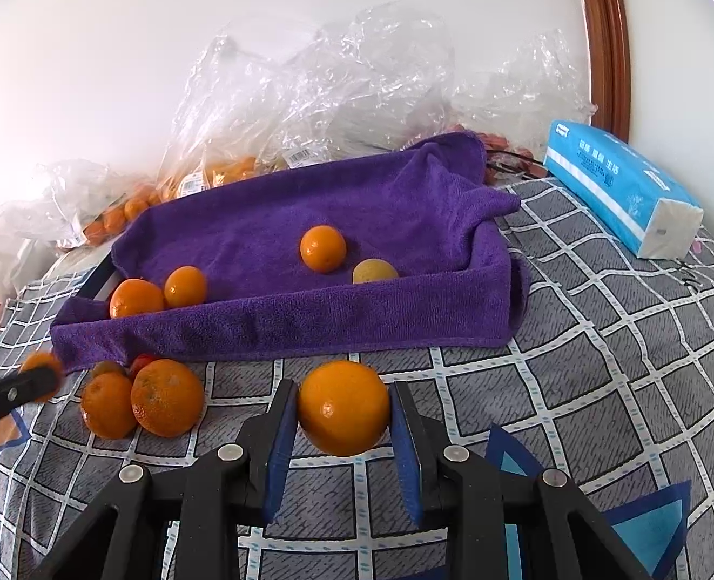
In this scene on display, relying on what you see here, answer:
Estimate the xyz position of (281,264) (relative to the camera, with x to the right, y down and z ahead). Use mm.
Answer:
(-56, -19, 244)

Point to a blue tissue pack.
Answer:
(624, 187)

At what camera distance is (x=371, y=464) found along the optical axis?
125mm

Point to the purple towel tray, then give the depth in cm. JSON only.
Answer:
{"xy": [283, 324], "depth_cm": 16.7}

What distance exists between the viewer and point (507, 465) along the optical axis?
112 mm

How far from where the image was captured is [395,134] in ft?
1.10

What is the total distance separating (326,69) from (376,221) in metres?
0.19

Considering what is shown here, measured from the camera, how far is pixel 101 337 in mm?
175

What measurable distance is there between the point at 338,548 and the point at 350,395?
0.06 metres

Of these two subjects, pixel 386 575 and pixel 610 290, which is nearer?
pixel 386 575

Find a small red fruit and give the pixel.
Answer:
(143, 362)

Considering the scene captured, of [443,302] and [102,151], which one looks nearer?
[443,302]

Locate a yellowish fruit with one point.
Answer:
(374, 271)

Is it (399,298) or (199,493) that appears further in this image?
(399,298)

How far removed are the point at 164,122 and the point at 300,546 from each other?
1.853ft

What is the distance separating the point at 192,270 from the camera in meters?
0.21

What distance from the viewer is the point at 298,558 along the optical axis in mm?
94

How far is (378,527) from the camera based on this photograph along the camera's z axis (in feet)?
0.34

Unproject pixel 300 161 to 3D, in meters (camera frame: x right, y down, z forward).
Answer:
(-0.062, -0.143, 0.345)

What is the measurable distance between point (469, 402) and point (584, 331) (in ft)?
0.24

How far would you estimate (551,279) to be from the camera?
0.613ft
